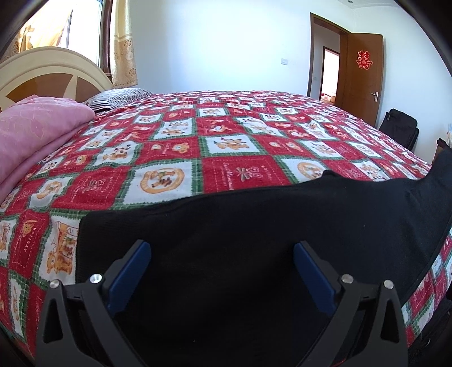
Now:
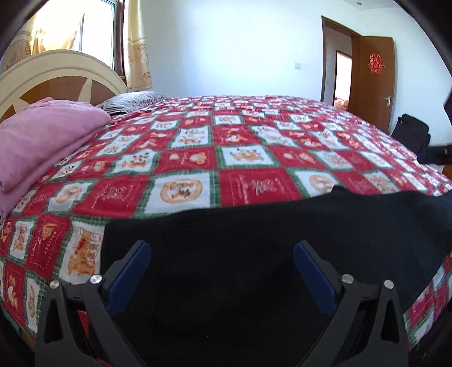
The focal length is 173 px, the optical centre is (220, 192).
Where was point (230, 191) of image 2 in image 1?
[213, 179]
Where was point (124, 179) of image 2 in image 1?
[105, 171]
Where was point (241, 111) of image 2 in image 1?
[226, 104]
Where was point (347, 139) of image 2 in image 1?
[335, 130]
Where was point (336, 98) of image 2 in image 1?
[323, 94]
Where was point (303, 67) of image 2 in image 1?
[290, 63]
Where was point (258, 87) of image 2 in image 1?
[244, 83]
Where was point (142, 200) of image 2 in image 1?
[121, 191]
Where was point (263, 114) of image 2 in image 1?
[248, 107]
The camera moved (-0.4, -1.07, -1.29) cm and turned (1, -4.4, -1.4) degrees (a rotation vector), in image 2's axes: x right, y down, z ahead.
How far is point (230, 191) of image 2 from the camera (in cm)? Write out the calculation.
Same point in image 1: (213, 179)
Lens distortion: small
Without the rotation = (213, 179) rotated by (-1, 4.4, 1.4) degrees = (227, 182)
Parallax in y = 182 - 191 = -9 px, too small to triangulate
Depth by eye ≈ 20.1 cm
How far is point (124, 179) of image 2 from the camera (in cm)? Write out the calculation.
Same point in image 1: (105, 171)
Lens distortion: too large to triangulate
Depth by eye ≈ 23.0 cm
